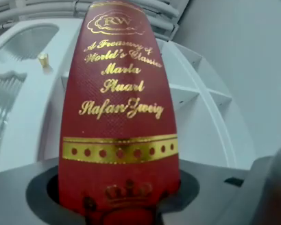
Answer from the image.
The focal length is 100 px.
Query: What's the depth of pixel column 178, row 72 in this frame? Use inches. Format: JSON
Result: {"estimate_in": 15.7}
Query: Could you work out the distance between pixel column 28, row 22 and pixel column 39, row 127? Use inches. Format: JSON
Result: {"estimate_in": 18.3}
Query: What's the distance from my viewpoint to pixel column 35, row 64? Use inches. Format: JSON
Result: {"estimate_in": 4.5}
